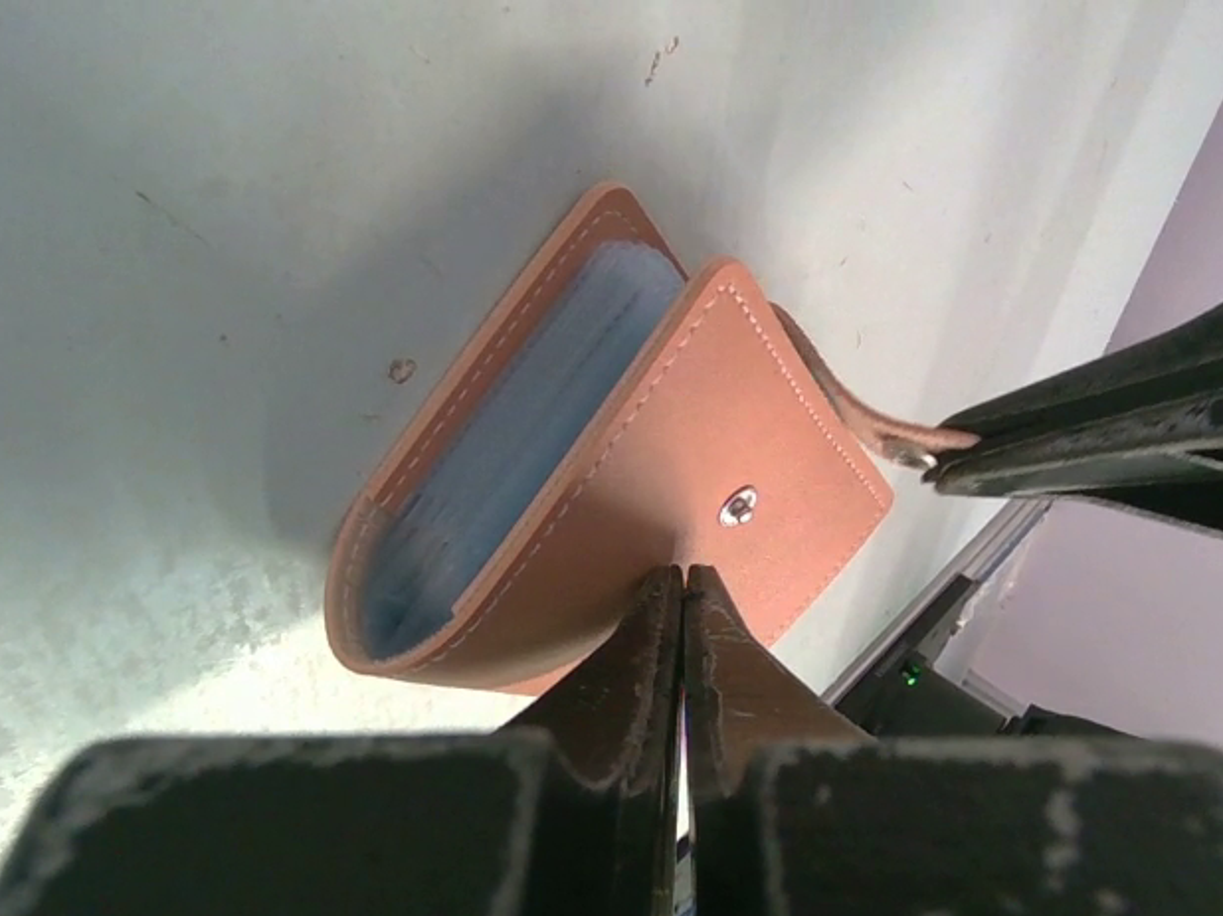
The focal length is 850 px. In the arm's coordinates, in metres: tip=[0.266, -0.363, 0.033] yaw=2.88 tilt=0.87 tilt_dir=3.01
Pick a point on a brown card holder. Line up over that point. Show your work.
Brown card holder: at (717, 473)
Going straight down, the gripper lands at: (573, 508)
Gap right in the picture: about 0.006 m
Gap up in the picture: about 0.023 m
Picture right, in the arm's axes = (cos(yaw), sin(yaw)) = (cos(2.88), sin(2.88)) = (-0.966, 0.259)
Picture up, in the arm's axes = (-sin(yaw), cos(yaw)) = (-0.259, -0.966)
Move = gap right * picture right + gap up * picture up = 0.006 * (-0.966, 0.259) + 0.023 * (-0.259, -0.966) = (-0.012, -0.021) m
Target = tip + move = (0.266, -0.363) + (-0.012, -0.021) = (0.254, -0.384) m
Distance to move = sqrt((-0.012)^2 + (-0.021)^2) = 0.024 m
Lined up before moving (within 0.02 m)? 0.024 >= 0.02, so no
